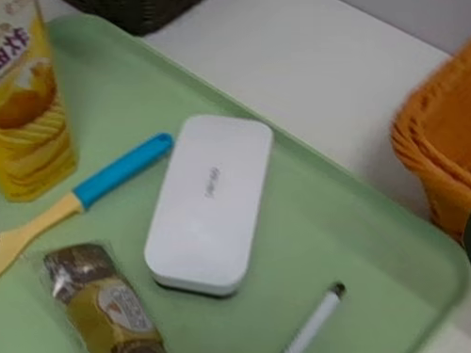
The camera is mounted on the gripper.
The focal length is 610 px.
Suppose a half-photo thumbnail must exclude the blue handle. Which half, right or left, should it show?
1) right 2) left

1

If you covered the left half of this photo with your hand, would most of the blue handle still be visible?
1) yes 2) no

2

